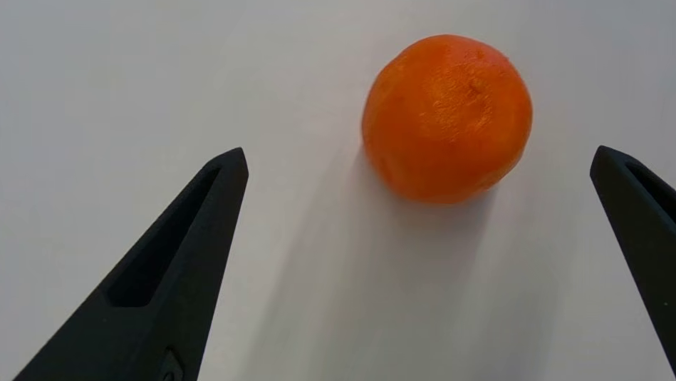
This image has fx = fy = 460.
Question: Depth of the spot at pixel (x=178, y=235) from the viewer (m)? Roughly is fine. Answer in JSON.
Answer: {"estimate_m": 0.10}

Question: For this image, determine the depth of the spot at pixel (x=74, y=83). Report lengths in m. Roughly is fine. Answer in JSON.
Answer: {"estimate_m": 0.24}

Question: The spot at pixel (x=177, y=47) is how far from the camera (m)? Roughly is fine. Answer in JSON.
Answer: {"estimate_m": 0.25}

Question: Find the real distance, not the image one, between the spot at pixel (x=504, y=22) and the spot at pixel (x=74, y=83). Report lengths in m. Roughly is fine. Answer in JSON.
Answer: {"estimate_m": 0.23}

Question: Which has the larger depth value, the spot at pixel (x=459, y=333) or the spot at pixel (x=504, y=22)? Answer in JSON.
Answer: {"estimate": "spot at pixel (x=504, y=22)"}

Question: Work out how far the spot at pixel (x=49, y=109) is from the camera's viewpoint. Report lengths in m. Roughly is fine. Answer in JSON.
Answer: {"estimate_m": 0.24}

